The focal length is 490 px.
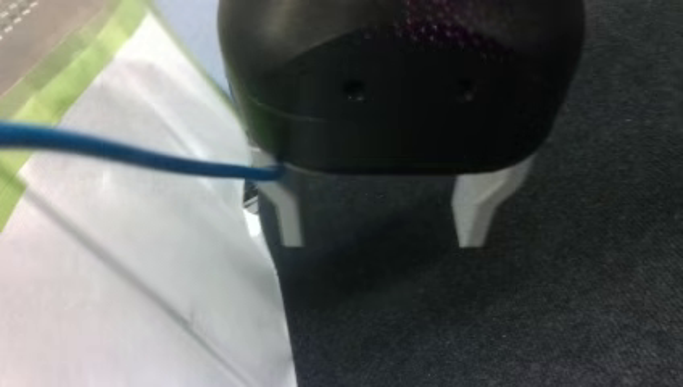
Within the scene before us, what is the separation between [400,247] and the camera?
2.088ft

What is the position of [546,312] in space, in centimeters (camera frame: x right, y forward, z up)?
(21.0, 51.6, -10.8)

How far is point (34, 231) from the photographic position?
0.334 metres

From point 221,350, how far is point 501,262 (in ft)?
1.073

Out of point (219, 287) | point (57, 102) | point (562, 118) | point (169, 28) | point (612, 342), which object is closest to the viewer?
point (57, 102)

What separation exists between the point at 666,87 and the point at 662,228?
196 mm

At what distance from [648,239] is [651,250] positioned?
0.014 metres

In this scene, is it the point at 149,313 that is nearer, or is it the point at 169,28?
the point at 149,313

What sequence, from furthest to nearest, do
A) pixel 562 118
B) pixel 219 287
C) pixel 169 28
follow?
pixel 169 28 > pixel 562 118 > pixel 219 287

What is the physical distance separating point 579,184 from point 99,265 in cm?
50.9

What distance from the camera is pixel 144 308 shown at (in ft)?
1.314

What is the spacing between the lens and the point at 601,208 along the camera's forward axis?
21.48 inches

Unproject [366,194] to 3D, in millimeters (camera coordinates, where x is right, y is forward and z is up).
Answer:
(28, 690, 21)

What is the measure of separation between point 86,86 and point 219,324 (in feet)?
0.858

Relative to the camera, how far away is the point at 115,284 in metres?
0.383

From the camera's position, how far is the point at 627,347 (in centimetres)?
44.8

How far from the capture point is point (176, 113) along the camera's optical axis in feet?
2.039

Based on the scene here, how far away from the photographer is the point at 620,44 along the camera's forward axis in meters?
0.627

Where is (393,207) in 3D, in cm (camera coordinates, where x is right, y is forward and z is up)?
(6.4, 66.5, 0.2)

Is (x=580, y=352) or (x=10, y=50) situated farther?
(x=580, y=352)

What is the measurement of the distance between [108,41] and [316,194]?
1.078ft

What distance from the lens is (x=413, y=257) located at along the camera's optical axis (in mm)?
624

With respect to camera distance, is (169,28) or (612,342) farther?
(169,28)
